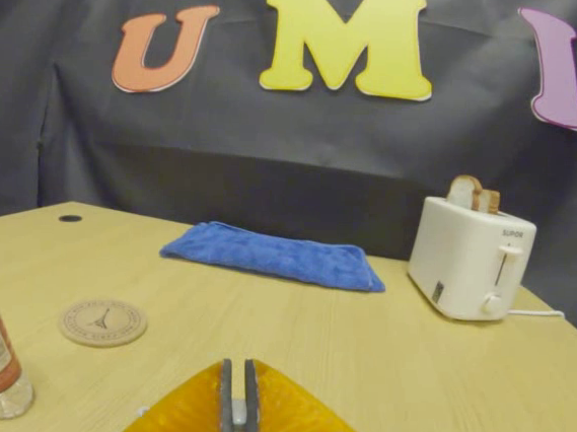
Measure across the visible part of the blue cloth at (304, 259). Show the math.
Actual size ≈ 34.6 cm
Opposite edges: (180, 238), (373, 271)
Size in the image = √((373 - 180)² + (271 - 238)²) = 196 px
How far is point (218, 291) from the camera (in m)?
0.42
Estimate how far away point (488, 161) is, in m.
0.47
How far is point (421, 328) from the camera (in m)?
0.34
